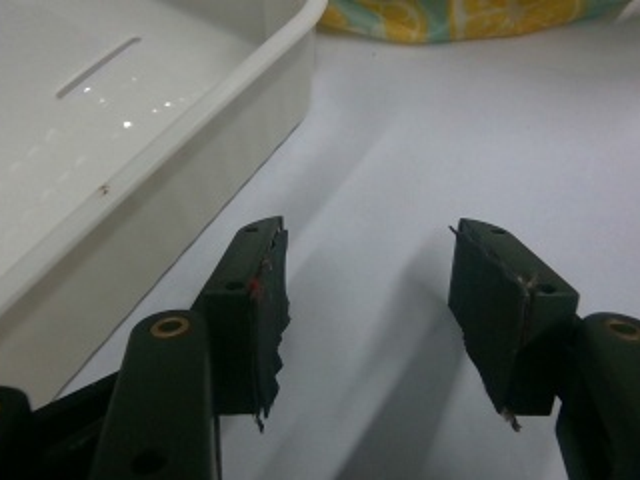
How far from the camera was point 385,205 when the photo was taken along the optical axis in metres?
0.125

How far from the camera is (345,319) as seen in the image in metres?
0.109

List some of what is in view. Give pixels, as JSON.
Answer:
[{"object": "cloth bag", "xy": [465, 19]}]

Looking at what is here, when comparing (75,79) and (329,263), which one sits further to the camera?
(75,79)

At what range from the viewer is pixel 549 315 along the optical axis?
67 mm

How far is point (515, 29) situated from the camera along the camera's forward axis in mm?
150

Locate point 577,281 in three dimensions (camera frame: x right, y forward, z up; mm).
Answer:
(69, 114, -11)

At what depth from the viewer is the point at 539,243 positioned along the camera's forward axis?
11.9 centimetres

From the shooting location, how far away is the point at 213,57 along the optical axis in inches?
5.86

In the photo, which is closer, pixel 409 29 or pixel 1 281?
pixel 1 281

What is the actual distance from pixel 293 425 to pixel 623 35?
0.586 ft

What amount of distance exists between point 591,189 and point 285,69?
0.096m

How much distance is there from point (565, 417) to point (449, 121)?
98 mm

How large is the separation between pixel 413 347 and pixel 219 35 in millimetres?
123

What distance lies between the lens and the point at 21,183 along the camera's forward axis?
0.415 feet

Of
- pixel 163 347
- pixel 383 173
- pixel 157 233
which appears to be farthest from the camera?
pixel 383 173

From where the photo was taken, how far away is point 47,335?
8.6 cm

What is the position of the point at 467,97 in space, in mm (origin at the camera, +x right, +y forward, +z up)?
(49, 144, 48)
